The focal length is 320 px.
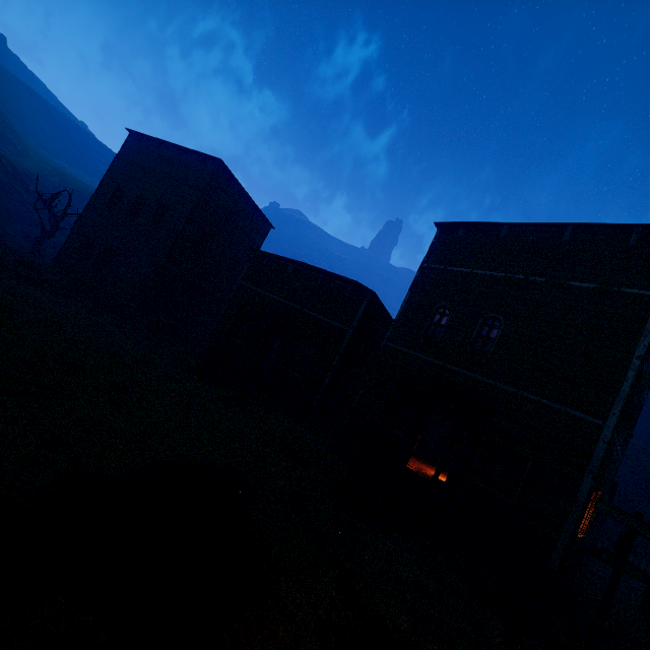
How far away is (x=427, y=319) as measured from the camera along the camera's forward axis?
13.7 metres

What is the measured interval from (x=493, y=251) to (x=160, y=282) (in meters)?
18.0

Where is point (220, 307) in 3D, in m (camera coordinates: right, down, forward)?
(-8.30, -1.42, 25.91)

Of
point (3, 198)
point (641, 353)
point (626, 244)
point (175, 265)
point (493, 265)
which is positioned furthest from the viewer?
point (3, 198)

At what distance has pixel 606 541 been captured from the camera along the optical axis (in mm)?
17656

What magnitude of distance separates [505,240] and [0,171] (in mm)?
51185

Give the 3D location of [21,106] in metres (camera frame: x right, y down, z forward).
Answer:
(-64.66, -46.68, 69.31)

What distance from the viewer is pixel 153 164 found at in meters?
21.2

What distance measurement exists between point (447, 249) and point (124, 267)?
18.5m

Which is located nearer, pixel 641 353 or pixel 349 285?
pixel 641 353

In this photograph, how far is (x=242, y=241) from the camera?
979 inches

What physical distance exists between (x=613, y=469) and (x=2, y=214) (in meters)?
49.9

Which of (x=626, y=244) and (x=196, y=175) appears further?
(x=196, y=175)

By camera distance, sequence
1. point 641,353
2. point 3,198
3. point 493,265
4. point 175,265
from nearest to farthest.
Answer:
1. point 641,353
2. point 493,265
3. point 175,265
4. point 3,198

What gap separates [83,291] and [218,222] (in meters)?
9.43

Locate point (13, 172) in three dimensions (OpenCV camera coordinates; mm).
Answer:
(-36517, -17931, 38125)

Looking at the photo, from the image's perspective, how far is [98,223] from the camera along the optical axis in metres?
21.2

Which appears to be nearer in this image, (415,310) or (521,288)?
(521,288)

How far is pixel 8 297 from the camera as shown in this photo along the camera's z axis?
40.2 ft

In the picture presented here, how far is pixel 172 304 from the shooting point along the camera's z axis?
21.2 m

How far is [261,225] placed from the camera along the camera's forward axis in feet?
86.0

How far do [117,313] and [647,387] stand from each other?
26.4 m

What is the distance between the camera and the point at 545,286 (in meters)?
11.2
